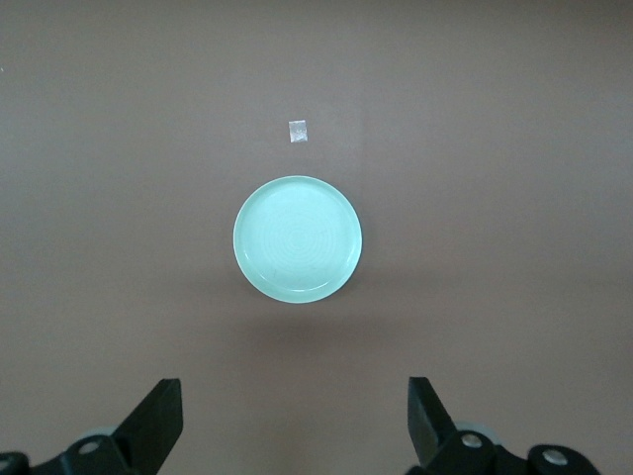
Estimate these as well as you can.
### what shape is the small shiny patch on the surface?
roughly square

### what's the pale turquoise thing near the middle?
a plate

### my fingertips and the pale green plate near 298,239, less than 60 cm apart? (yes/no)
yes

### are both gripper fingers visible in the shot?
Yes, both show at the bottom edge.

